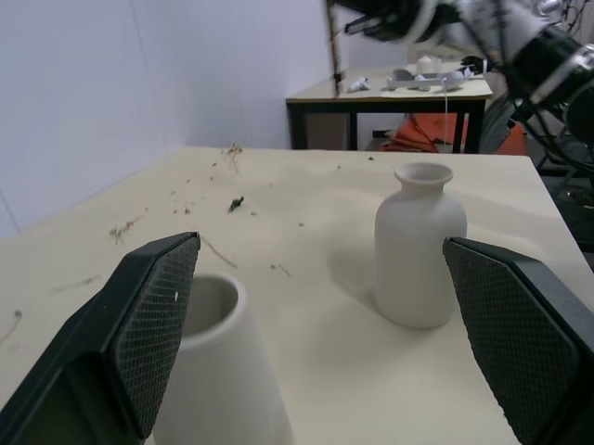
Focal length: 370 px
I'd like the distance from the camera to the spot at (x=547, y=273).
0.072 m

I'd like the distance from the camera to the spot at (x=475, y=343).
0.086 m

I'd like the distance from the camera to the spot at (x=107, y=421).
0.061 m

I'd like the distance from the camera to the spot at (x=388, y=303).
0.323 m

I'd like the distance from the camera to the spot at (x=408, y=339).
0.310 m

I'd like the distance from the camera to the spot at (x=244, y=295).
0.197 m

